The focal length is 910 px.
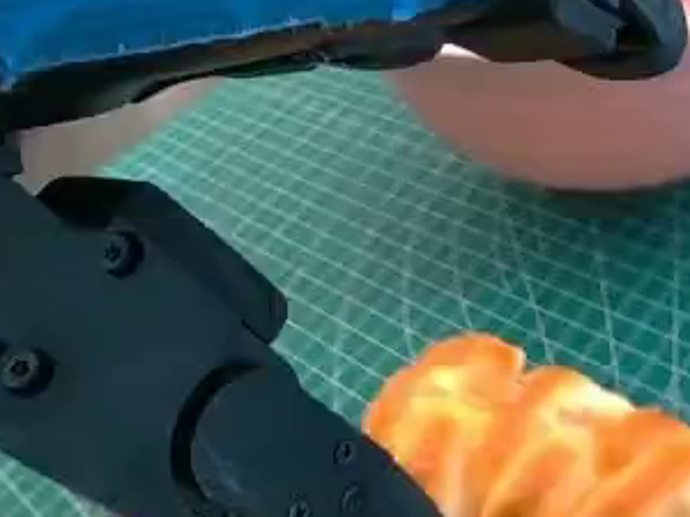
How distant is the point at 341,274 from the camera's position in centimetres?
34.5

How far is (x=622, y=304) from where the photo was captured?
288 millimetres

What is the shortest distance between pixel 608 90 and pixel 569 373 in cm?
7.6

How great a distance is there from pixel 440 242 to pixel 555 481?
0.15 metres

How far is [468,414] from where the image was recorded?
224 millimetres

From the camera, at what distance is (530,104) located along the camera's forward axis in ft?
0.81

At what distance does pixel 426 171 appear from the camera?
37.4 cm

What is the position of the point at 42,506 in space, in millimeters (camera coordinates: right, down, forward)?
(-94, 77, 314)

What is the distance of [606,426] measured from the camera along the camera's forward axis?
8.22 inches

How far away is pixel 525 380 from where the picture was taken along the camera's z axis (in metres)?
0.23

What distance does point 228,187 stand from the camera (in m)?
0.41

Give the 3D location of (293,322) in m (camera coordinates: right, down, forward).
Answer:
(-0.018, 0.022, 0.336)

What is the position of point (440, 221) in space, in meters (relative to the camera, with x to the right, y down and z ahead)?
(0.037, -0.014, 0.348)

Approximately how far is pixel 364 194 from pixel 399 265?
0.163ft

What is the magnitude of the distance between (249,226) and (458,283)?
0.10 meters

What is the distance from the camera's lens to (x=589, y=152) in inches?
10.29
